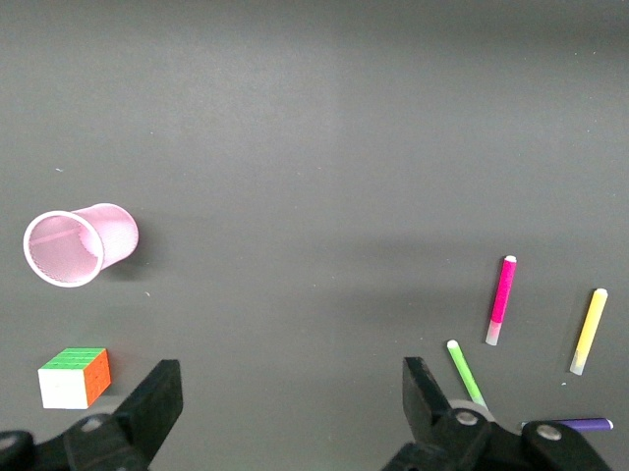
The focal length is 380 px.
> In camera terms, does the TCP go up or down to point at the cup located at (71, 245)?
up
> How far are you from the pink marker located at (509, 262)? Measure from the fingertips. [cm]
44.8
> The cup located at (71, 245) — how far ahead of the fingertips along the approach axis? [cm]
32.1
